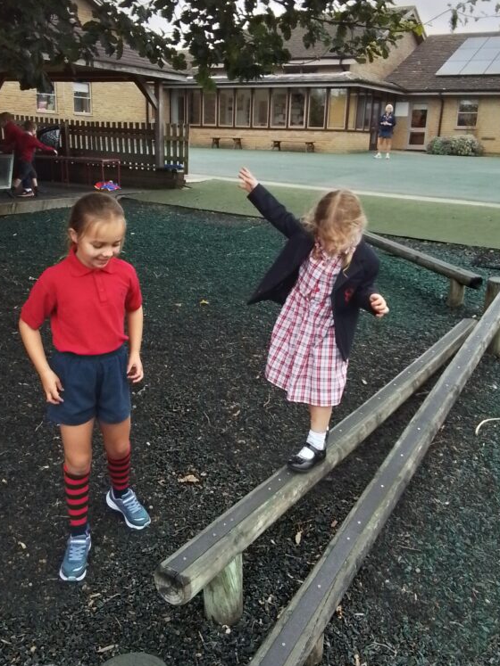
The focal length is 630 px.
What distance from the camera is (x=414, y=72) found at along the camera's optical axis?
31.7 meters

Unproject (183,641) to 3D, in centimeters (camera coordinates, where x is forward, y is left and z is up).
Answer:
(234, 24, -112)

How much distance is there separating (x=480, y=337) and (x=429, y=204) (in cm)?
800

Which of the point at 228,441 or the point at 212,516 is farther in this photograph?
the point at 228,441

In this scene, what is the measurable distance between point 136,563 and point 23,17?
3082mm

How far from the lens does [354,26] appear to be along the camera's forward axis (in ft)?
17.0

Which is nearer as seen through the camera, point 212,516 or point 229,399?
point 212,516

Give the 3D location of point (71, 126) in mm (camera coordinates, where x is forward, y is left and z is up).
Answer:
(15837, 4550, 5293)

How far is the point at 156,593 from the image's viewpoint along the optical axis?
256 centimetres

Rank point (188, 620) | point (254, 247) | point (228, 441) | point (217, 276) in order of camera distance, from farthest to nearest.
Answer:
point (254, 247) → point (217, 276) → point (228, 441) → point (188, 620)

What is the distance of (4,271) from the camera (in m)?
7.03

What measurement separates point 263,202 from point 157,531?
1.60 m

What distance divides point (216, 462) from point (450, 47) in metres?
35.3

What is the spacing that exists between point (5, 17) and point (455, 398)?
11.5 ft

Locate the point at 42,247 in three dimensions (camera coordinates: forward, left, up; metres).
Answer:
(8.42, 2.80, 1.16)

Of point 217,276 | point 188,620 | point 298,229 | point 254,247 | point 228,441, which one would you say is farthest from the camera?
point 254,247

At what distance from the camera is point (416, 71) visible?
1251 inches

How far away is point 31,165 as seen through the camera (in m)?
12.3

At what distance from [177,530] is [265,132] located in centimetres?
2951

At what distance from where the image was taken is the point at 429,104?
3032 centimetres

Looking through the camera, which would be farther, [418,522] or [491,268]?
[491,268]

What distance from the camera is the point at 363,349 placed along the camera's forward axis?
523 centimetres

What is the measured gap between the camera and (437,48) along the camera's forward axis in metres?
33.3
